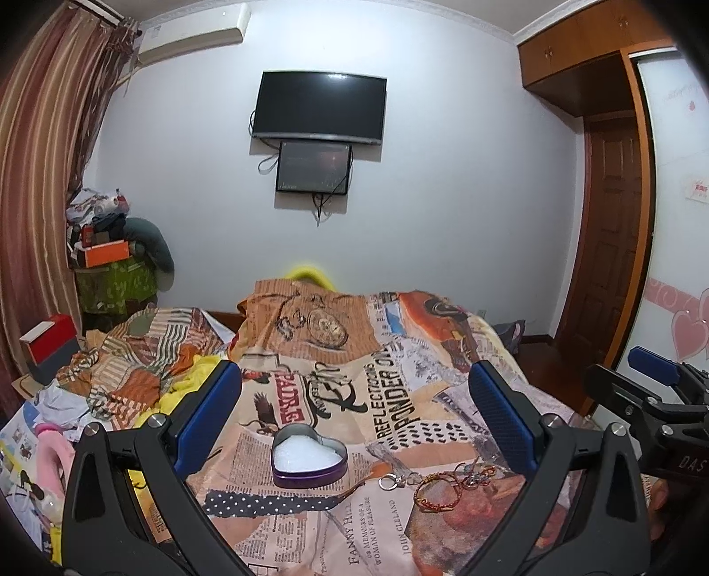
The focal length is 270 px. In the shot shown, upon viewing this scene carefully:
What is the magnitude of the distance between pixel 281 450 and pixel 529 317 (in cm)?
221.8

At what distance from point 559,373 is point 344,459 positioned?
6.655 ft

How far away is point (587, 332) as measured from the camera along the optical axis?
1.485m

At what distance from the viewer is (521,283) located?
1804 millimetres

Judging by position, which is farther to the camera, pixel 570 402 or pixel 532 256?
pixel 532 256

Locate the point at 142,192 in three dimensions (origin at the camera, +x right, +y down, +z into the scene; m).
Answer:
(-1.418, -0.617, 1.318)

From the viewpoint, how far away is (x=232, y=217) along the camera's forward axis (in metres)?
1.467

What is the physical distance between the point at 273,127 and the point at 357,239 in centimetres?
82.2

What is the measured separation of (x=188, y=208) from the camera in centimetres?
140.9

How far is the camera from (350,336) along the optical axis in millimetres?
802

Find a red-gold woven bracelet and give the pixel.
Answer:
(437,491)

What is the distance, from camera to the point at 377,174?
1.487 meters

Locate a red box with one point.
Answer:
(49, 344)

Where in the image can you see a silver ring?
(386, 484)

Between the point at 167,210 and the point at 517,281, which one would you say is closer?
the point at 167,210

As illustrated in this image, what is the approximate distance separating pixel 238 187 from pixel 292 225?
0.404m

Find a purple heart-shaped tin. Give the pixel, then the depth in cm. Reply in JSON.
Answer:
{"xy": [308, 457], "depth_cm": 30.0}

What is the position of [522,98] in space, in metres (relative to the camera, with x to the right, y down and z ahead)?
(1.249, -1.398, 1.378)

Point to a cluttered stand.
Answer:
(115, 274)

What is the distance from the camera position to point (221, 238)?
1.494 m

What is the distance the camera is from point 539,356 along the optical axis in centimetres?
178.6

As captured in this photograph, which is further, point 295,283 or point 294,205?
point 294,205
